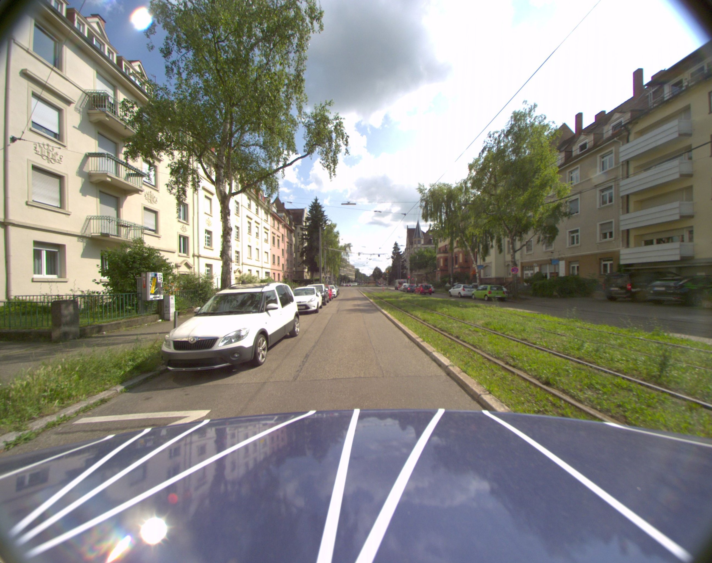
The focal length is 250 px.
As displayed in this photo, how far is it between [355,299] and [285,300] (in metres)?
17.6

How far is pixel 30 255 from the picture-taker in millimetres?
10542

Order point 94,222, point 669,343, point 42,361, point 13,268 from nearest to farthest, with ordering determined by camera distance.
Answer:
point 42,361 → point 669,343 → point 13,268 → point 94,222

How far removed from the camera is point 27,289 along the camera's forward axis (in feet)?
34.2

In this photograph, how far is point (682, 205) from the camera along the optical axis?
17.1m

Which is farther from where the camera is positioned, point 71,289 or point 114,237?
point 114,237

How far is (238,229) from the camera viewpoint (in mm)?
30654

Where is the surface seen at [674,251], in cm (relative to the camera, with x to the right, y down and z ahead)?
(2194, -227, 1731)

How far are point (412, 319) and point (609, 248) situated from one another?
78.6 ft

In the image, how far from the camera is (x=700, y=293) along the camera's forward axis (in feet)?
43.7

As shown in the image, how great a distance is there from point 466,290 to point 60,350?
2744 centimetres

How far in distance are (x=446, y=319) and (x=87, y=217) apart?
18.3 metres

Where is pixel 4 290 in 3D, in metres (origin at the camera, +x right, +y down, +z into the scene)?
(-13.72, 0.22, 9.72)

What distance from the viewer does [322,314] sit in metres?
13.8

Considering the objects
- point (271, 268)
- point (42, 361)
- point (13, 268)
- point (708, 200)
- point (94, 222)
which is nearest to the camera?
point (42, 361)

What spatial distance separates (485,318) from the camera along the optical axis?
36.7 feet

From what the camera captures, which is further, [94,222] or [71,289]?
[94,222]

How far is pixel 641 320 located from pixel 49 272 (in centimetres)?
2731

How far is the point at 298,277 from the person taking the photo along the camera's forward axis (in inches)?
2435

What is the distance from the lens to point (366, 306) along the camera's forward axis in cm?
1712

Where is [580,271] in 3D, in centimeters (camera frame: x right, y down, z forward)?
(2276, -132, 2554)

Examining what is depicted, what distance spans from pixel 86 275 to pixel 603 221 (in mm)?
38463

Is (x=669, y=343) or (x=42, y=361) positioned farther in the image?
(x=669, y=343)
